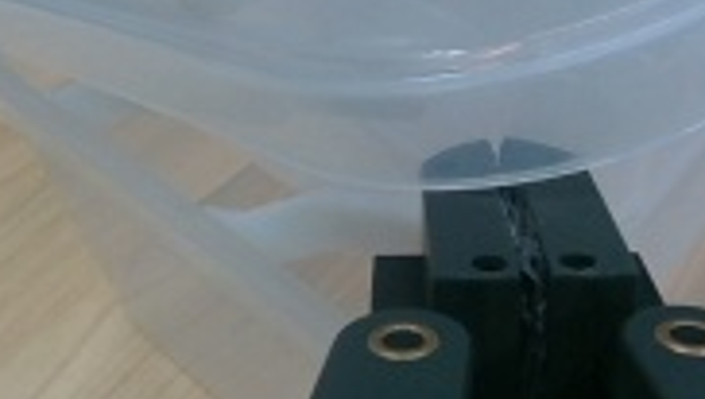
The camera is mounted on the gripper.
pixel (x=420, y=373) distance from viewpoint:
7.4 cm
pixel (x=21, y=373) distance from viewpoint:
25.6 cm
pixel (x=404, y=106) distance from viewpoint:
10.2 cm
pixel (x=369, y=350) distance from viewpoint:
7.8 cm
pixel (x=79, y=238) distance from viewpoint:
29.3 cm
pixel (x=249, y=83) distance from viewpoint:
11.0 cm
